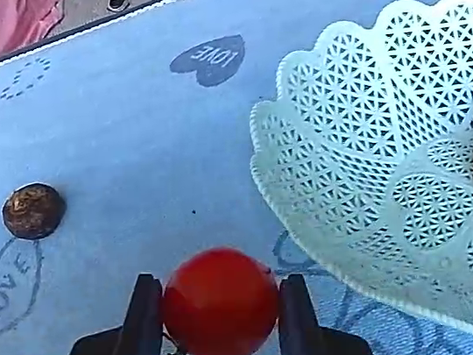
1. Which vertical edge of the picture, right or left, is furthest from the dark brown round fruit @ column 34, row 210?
Right
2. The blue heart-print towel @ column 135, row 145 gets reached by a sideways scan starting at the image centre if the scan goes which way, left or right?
Left
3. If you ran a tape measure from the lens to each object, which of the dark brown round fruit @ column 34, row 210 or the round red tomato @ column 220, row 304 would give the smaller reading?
The round red tomato
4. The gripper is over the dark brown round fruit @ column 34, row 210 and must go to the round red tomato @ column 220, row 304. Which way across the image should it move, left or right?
Right
